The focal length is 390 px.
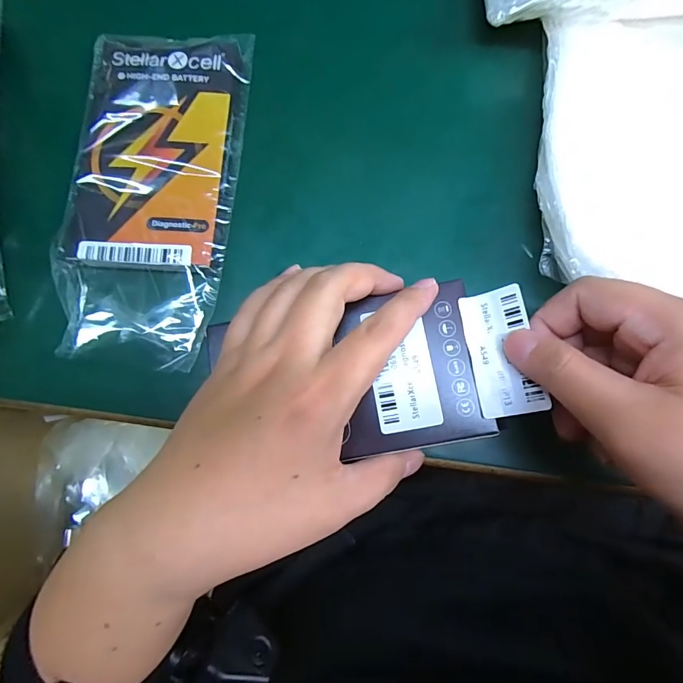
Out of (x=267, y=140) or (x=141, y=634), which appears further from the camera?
(x=267, y=140)

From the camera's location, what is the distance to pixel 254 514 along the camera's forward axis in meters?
0.137

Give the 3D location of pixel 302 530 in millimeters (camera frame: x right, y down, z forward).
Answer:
(-15, 71, 148)

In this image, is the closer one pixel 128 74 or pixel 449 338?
pixel 449 338

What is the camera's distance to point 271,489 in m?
0.140

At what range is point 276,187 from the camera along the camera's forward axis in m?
0.223

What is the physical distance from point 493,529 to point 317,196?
0.261 meters

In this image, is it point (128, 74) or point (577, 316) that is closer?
point (577, 316)

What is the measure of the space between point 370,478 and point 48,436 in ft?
2.647

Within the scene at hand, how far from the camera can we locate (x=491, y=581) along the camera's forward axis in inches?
10.32

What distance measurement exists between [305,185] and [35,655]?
24.1 centimetres

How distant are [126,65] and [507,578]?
0.395 m

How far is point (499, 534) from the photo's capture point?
0.930 feet

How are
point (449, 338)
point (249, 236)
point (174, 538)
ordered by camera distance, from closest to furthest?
1. point (174, 538)
2. point (449, 338)
3. point (249, 236)

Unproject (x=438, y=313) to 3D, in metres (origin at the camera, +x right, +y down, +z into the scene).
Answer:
(0.048, -0.014, 0.196)

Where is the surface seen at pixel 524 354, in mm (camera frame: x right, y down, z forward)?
(81, 6, 174)

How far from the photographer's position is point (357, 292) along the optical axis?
0.179m

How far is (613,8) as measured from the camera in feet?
0.696

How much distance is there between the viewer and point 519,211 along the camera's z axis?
22.2cm

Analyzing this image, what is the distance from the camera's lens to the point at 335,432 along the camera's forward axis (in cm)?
15.1

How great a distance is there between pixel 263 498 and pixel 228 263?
12.3 cm

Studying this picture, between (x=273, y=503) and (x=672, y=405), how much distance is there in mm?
140

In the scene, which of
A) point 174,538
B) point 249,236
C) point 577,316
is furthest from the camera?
point 249,236
